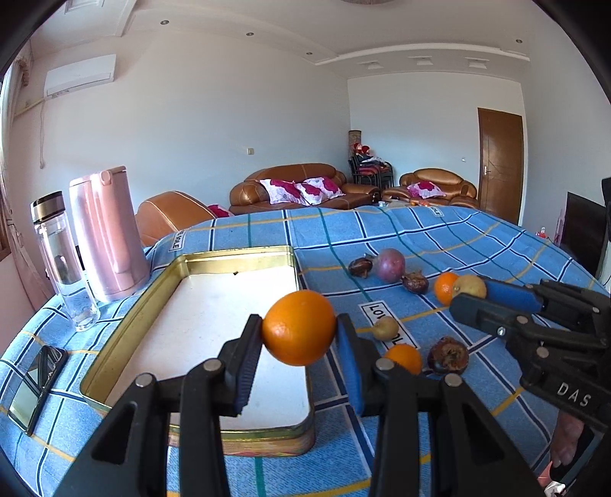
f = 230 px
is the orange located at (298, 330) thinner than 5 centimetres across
yes
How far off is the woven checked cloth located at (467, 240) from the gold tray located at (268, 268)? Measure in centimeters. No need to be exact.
45
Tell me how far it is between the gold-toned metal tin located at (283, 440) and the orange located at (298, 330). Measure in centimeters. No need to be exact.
8
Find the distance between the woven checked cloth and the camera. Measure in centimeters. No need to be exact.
44
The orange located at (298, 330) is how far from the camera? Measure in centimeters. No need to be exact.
10
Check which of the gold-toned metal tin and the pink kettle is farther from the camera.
pink kettle
